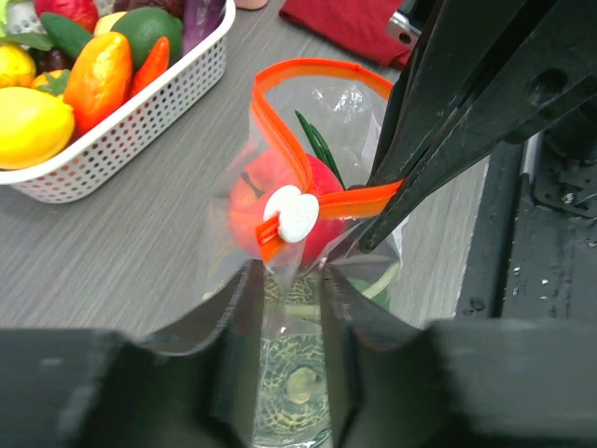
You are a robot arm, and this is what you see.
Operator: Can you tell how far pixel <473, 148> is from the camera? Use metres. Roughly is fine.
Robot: The depth is 0.11 m.
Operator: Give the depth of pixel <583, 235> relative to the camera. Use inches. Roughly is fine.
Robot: About 16 in.
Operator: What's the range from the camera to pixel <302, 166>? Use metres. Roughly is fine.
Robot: I'd say 0.12 m.
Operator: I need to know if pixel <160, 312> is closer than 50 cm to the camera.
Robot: yep
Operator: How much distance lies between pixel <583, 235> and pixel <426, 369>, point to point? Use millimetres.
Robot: Somewhere around 463 mm.
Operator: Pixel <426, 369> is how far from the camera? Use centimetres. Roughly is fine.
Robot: That's 4 cm.
